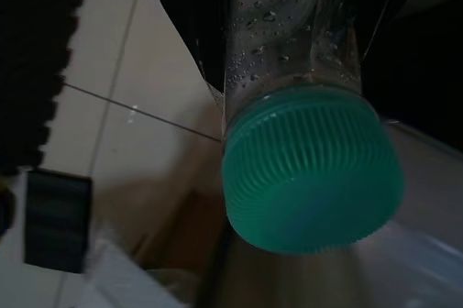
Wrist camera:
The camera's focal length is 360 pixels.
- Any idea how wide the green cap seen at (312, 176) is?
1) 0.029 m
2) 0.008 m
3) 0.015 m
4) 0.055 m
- 1
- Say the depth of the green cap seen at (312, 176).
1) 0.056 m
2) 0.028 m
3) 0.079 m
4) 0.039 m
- 1
